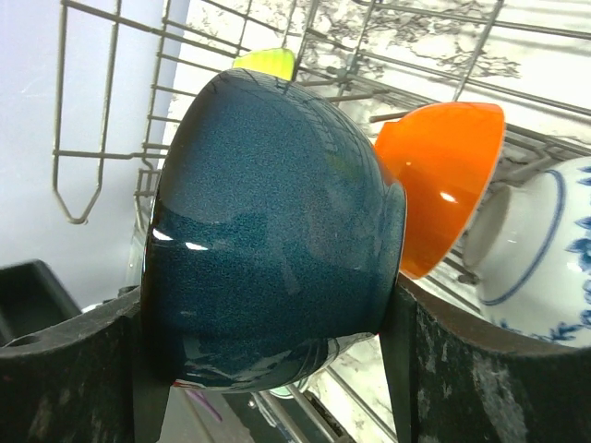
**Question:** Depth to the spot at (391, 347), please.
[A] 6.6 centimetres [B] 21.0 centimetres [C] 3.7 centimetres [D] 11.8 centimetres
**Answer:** [D]

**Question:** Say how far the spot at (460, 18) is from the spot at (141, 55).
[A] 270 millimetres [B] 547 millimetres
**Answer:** [B]

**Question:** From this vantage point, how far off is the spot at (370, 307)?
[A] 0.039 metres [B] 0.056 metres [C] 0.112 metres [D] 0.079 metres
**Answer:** [C]

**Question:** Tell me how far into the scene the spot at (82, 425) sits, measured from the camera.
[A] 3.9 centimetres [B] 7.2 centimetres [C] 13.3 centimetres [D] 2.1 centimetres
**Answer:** [B]

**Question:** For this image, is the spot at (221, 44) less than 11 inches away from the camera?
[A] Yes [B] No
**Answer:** [B]

